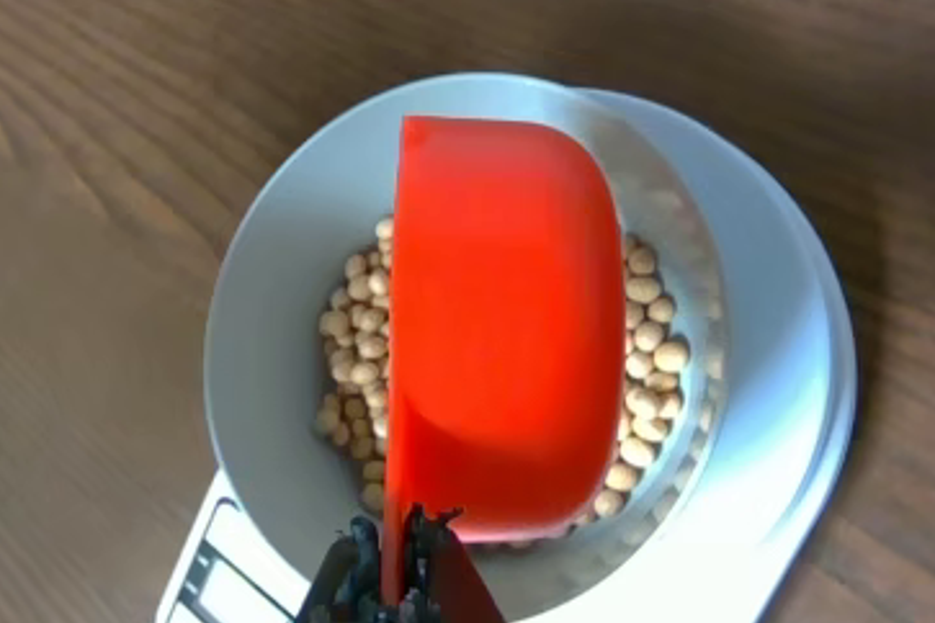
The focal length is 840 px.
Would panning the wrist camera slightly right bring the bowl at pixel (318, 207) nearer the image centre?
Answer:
no
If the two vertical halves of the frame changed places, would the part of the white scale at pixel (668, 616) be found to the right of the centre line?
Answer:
no
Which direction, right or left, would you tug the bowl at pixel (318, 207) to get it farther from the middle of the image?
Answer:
left
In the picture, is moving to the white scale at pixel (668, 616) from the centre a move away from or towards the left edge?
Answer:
away from
